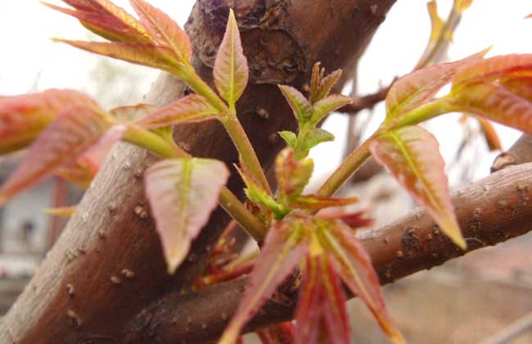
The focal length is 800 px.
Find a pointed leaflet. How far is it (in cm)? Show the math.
Location: (130, 53)
Edges: (53, 38), (179, 66)
Size in the image = √((179 - 53)² + (66 - 38)²) = 129 px
Physical size ≈ 3.7 cm
Depth = focal length · physical size / size in the image = 800 · 3.7 / 129 = 22.9 cm
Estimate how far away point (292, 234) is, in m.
0.203
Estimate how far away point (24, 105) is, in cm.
18.7
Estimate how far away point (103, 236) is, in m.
0.311
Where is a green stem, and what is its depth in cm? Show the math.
Location: (224, 194)
Edges: (129, 125), (265, 233)
Size in the image = √((265 - 129)² + (233 - 125)²) = 174 px
Physical size ≈ 4.6 cm
Depth = focal length · physical size / size in the image = 800 · 4.6 / 174 = 21.1 cm
